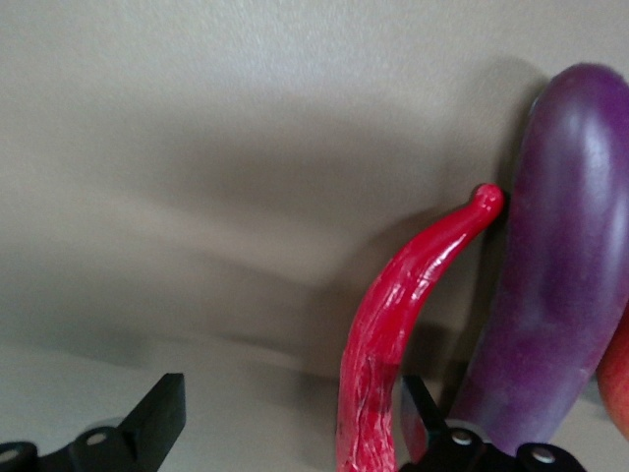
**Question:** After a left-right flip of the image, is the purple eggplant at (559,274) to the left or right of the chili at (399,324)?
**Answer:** left

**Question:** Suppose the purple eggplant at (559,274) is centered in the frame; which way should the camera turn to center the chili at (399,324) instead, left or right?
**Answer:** left

